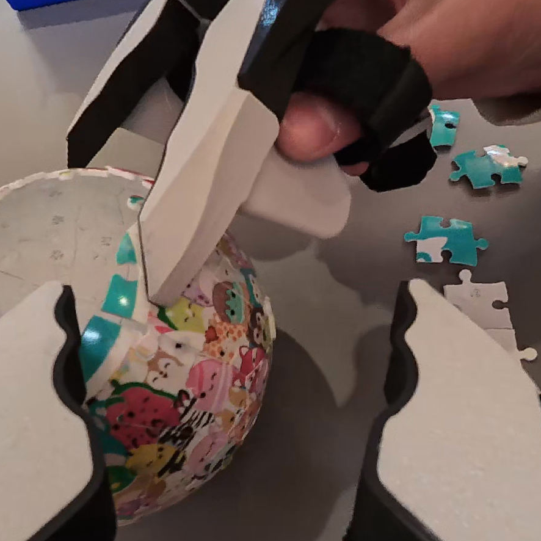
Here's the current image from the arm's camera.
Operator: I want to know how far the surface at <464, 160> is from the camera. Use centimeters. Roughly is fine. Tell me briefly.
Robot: The surface at <464, 160> is at a depth of 29 centimetres.
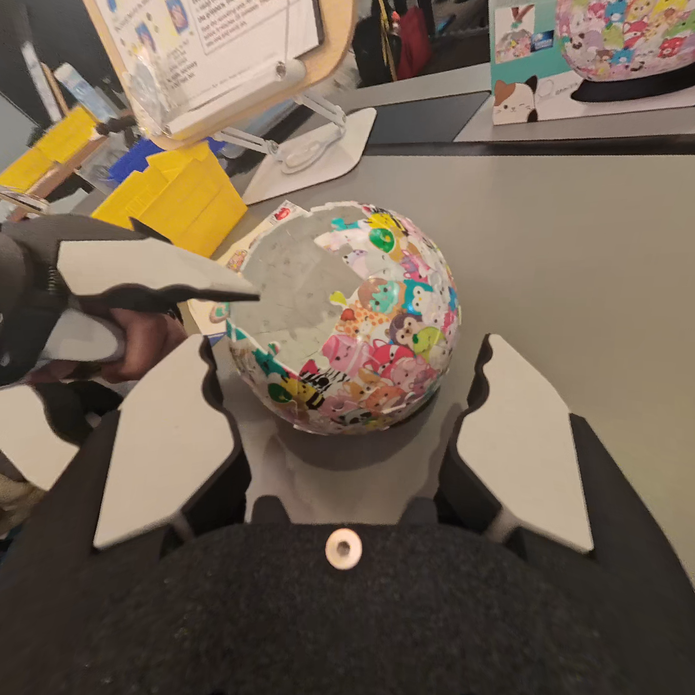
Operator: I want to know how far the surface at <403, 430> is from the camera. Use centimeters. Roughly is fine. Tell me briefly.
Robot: The surface at <403, 430> is at a depth of 20 centimetres.
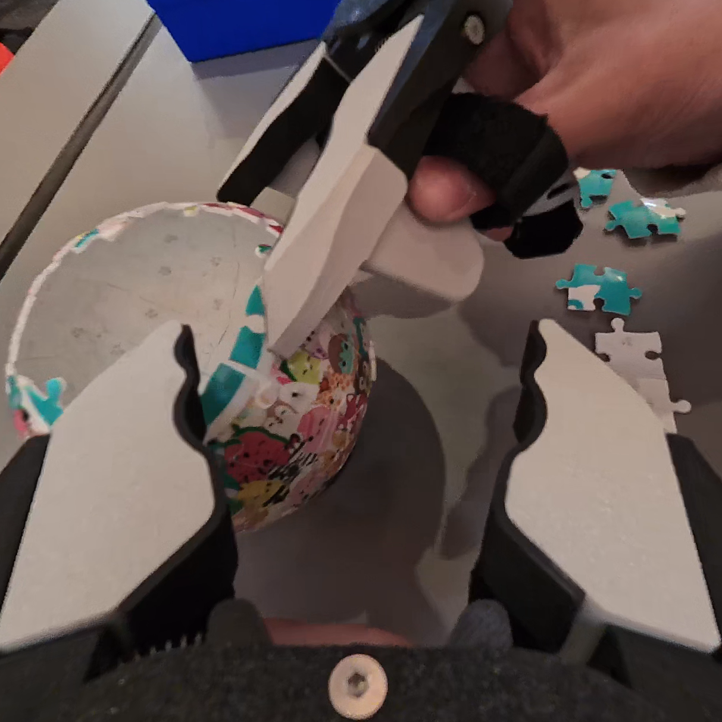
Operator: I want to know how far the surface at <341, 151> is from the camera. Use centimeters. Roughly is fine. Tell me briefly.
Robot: The surface at <341, 151> is at a depth of 12 centimetres.
